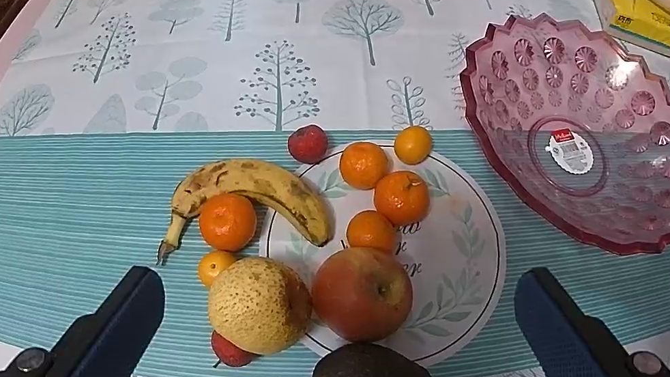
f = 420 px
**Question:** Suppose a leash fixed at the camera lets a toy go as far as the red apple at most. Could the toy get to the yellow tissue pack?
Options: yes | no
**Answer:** no

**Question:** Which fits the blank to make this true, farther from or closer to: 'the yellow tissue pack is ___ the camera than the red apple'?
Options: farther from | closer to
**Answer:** farther from

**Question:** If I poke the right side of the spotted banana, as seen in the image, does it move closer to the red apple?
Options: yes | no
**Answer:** no

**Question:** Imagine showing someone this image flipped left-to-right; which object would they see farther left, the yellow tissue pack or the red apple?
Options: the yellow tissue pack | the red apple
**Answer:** the yellow tissue pack

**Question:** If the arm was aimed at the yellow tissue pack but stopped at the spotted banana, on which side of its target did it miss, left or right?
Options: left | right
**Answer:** left

